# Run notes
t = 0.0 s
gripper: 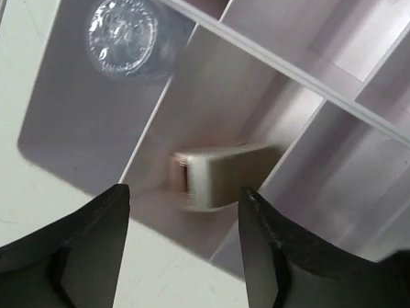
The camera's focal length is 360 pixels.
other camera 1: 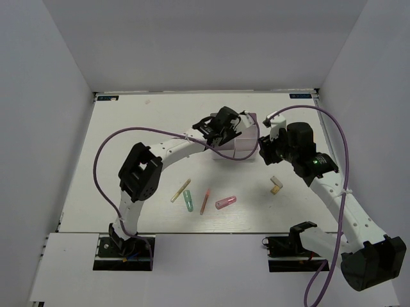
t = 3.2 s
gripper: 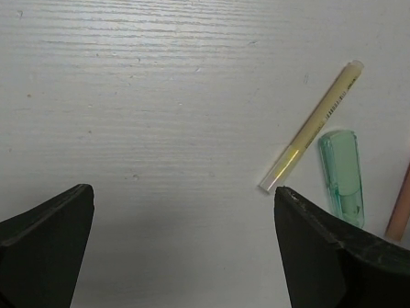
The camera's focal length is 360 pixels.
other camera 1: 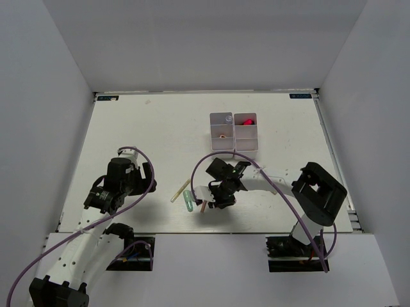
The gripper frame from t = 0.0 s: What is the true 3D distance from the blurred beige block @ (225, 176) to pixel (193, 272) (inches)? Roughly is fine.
Straight line: 6 inches.

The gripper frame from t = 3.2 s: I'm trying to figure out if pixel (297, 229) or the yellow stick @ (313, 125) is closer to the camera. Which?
Pixel (297, 229) is nearer the lens.

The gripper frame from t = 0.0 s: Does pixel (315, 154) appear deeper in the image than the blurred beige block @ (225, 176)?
yes

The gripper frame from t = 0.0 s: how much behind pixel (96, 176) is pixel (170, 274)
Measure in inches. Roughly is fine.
Estimated 5 inches.

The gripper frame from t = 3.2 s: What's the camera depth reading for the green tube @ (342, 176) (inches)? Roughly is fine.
The depth is 11 inches.

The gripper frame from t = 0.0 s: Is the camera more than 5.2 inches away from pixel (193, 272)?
yes

